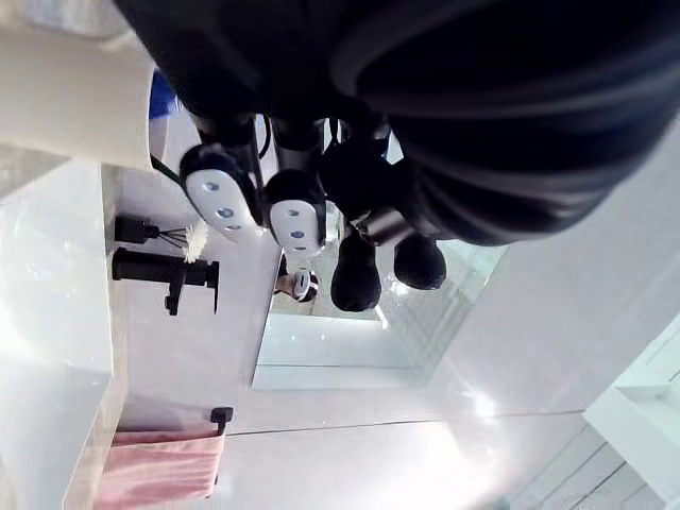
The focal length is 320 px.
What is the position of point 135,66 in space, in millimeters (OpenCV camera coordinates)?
(-135, -129, 200)

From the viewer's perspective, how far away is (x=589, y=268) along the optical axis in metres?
1.050

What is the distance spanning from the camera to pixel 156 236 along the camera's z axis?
0.580 m

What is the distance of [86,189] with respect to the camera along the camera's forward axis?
42.8 cm

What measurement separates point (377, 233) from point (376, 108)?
42 mm

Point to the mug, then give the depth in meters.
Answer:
(66, 95), 0.194 meters

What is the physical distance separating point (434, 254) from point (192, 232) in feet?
1.994

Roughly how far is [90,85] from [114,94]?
0.013 m

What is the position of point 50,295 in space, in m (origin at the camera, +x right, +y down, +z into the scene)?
(-0.433, 0.038, 0.460)

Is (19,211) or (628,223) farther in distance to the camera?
(628,223)

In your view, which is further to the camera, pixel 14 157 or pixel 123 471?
pixel 123 471

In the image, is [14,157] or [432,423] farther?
[432,423]

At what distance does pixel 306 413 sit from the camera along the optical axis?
3.394 feet

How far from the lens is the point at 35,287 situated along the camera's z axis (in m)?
0.445

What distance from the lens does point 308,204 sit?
0.090 m

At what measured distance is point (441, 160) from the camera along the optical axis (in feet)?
0.203

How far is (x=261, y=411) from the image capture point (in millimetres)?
971

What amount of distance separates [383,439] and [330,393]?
14.12 inches
